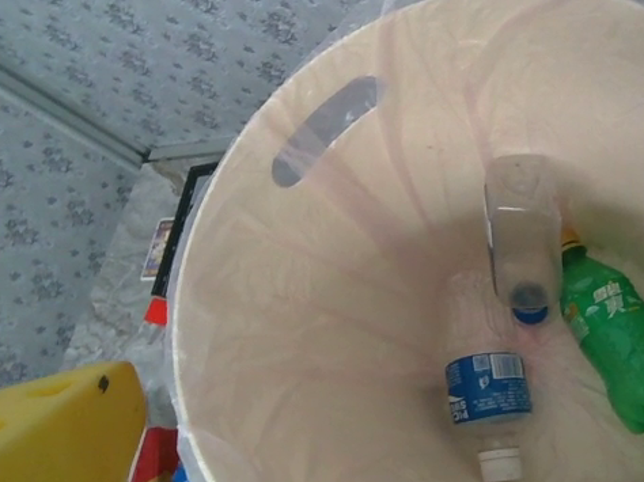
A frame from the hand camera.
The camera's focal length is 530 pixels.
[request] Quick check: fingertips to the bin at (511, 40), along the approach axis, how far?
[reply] ~222 mm.
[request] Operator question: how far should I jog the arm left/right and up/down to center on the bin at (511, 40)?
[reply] Right: 61 mm; up: 20 mm.
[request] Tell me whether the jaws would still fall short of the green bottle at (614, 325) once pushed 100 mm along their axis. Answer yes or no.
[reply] Yes.
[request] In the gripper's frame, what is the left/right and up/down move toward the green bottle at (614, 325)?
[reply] Right: 158 mm; down: 186 mm.
